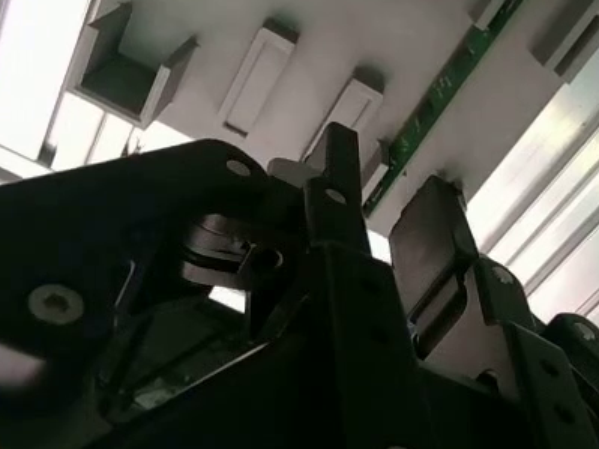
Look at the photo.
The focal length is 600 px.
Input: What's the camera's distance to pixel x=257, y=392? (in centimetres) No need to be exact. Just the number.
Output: 8
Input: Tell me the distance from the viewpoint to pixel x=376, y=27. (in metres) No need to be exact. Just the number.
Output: 0.27
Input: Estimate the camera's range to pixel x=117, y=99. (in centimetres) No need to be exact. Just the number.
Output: 27
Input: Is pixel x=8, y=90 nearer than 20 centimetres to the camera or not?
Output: No
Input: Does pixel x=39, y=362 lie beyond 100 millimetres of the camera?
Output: No
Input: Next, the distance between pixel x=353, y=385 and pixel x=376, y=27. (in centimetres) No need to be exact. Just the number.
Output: 23
